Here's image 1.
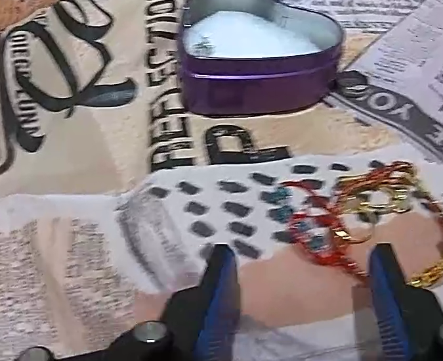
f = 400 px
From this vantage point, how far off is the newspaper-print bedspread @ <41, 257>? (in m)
0.160 m from the camera.
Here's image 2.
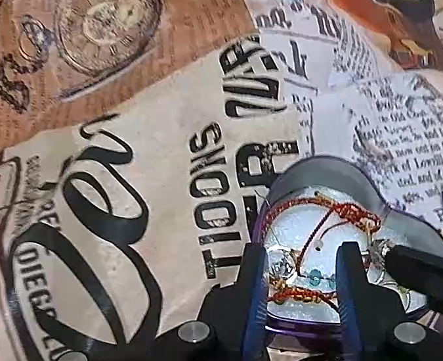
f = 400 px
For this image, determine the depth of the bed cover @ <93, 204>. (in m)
Its depth is about 0.234 m.
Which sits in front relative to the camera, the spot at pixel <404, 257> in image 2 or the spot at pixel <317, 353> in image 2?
The spot at pixel <404, 257> in image 2 is the nearer one.
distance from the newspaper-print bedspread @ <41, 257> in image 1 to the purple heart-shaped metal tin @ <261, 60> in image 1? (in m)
I get 0.137 m.
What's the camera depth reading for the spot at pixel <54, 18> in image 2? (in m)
The spot at pixel <54, 18> in image 2 sits about 0.402 m away.
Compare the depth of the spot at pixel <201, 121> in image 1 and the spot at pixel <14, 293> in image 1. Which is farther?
The spot at pixel <201, 121> in image 1, by depth.
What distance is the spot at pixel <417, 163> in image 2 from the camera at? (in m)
About 0.242 m from the camera.
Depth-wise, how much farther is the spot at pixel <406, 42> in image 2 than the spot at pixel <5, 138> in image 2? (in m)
That's about 0.111 m.
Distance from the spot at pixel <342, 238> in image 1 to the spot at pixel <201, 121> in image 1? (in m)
Looks like 0.093 m.
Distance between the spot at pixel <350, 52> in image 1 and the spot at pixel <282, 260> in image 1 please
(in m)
That's roughly 0.170 m.
